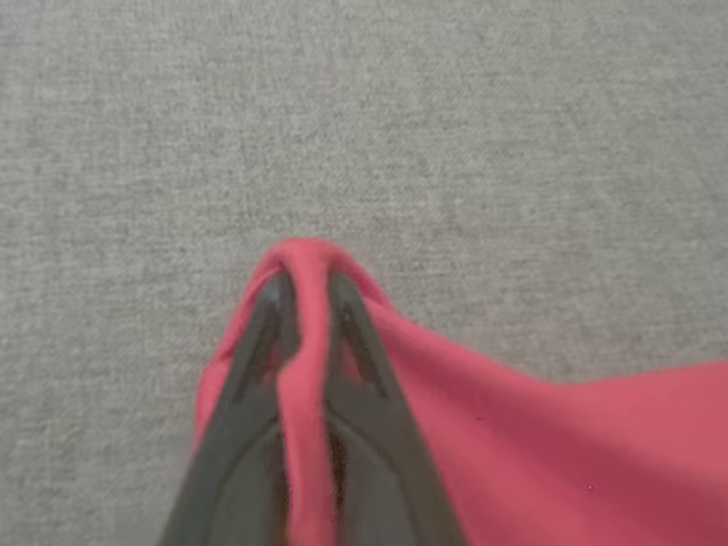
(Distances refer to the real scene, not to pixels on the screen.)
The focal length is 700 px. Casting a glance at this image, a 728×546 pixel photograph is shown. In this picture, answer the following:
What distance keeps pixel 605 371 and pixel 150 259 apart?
8.4 centimetres

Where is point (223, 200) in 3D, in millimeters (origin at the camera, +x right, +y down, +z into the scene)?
(-27, -14, 132)

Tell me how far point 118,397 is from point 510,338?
6.9 cm

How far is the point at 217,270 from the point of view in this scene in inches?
4.91

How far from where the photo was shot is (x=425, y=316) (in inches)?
5.07

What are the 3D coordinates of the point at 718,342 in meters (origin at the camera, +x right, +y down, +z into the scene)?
(0.067, 0.013, 0.139)

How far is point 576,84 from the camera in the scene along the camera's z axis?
0.545 ft

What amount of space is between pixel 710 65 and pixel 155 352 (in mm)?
152

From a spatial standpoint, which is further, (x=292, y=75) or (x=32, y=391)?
(x=292, y=75)

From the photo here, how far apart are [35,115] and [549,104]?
0.11 m

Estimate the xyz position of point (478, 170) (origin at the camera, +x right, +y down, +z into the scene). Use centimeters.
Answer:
(2.4, -2.2, 14.7)

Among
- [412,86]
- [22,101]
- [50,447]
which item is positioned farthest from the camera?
[412,86]

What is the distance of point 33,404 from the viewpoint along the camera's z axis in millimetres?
108

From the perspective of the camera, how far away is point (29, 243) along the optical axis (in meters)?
0.12

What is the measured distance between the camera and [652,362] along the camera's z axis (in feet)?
0.44

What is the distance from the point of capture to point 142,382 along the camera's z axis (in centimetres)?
11.3

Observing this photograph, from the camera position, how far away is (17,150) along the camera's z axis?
12.9 centimetres

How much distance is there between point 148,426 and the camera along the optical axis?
110 millimetres

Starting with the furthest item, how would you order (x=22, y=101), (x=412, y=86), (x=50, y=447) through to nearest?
(x=412, y=86), (x=22, y=101), (x=50, y=447)

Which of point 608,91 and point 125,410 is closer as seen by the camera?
point 125,410

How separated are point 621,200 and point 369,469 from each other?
0.10m

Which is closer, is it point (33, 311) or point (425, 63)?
point (33, 311)

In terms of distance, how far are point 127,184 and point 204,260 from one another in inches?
0.87
